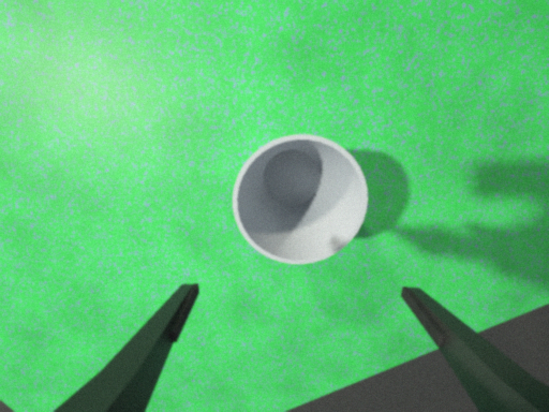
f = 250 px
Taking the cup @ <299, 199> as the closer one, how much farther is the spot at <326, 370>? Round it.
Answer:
around 7cm
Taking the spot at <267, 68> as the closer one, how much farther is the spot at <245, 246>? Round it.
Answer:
around 5cm
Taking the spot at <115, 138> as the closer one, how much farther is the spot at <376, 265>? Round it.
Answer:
around 4cm
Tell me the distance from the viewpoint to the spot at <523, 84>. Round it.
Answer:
around 23cm
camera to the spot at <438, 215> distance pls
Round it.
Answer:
around 27cm
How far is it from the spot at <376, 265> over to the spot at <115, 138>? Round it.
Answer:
around 30cm
